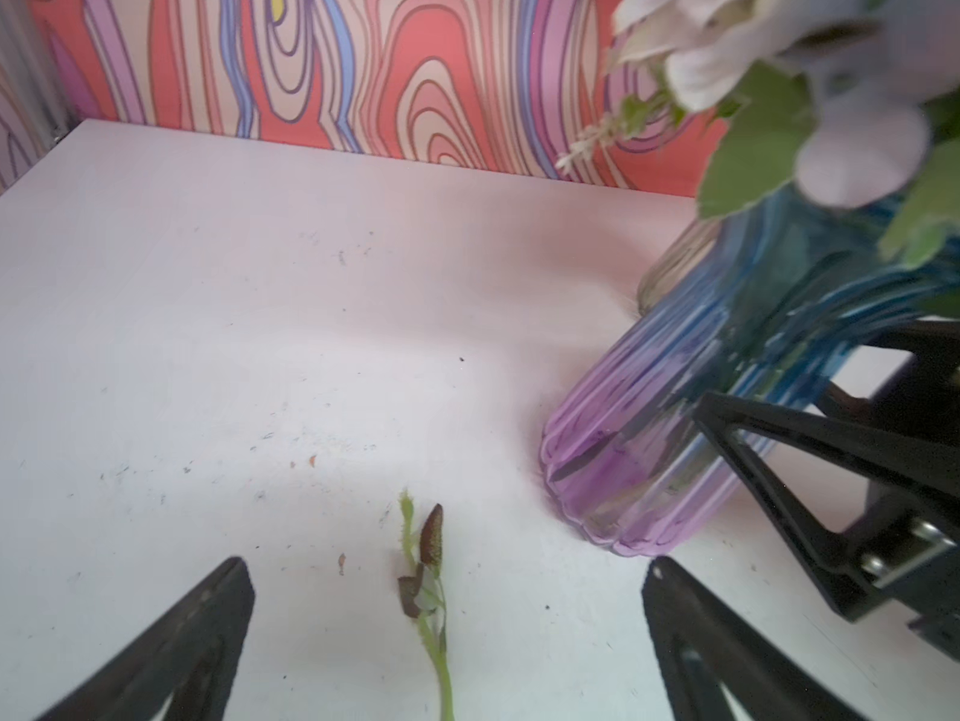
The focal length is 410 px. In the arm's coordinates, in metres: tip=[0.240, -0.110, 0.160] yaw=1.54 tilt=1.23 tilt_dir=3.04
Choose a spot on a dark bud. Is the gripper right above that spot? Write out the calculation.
Dark bud: pixel (424, 559)
Going straight down, the gripper lands at: (385, 682)
Gap right in the picture ≈ 0.017 m
Gap up in the picture ≈ 0.053 m
Picture right, in the arm's axes = (cos(yaw), sin(yaw)) = (cos(1.54), sin(1.54)) = (0.031, 1.000)
Picture up, in the arm's axes = (-sin(yaw), cos(yaw)) = (-1.000, 0.031)
Move = gap right × picture right + gap up × picture up = 0.017 × (0.031, 1.000) + 0.053 × (-1.000, 0.031) = (-0.052, 0.019) m
Goal = tip + move = (0.240, -0.110) + (-0.052, 0.019) = (0.188, -0.091) m
Distance to move = √((-0.052)² + 0.019²) = 0.055 m
Lined up (within 0.02 m)? 0.055 ≥ 0.02, so no
